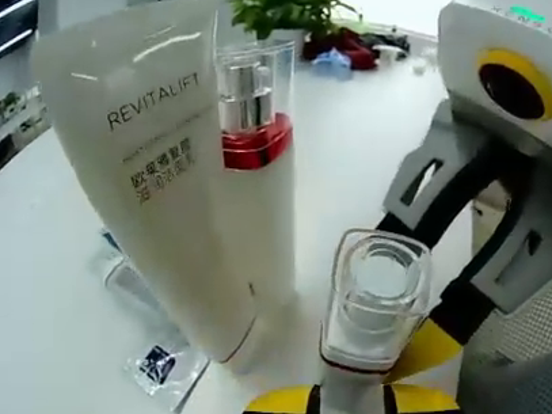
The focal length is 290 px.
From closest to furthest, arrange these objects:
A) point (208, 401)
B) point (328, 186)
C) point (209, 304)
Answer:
1. point (209, 304)
2. point (208, 401)
3. point (328, 186)

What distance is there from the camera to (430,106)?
0.574 metres

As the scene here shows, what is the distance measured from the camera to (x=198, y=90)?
0.267 feet

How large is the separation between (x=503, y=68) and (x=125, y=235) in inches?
4.41

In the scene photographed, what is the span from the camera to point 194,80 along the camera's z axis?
3.10 inches

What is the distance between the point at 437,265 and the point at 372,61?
0.811 metres

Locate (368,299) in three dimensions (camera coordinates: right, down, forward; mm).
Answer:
(24, 24, 71)

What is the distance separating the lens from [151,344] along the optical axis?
0.177 metres

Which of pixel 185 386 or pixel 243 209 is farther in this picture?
pixel 185 386

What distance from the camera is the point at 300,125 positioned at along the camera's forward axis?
1.453 ft

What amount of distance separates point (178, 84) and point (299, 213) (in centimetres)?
21.1

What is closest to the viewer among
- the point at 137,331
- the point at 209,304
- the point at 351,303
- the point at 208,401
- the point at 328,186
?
the point at 351,303

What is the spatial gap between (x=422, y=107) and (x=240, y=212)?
598 millimetres

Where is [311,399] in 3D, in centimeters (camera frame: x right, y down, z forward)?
(1.0, 6.8, 8.5)

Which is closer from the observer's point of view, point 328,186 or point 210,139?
point 210,139

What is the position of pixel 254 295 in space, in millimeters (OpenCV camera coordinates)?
(-13, 47, 150)

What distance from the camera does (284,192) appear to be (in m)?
0.134

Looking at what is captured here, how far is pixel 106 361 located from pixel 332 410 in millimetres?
168

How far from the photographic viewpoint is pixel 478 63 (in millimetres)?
61

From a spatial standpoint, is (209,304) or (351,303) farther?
(209,304)

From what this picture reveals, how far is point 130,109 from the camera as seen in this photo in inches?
2.49

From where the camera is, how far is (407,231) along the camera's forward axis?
11.6cm

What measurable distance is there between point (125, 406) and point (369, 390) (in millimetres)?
166
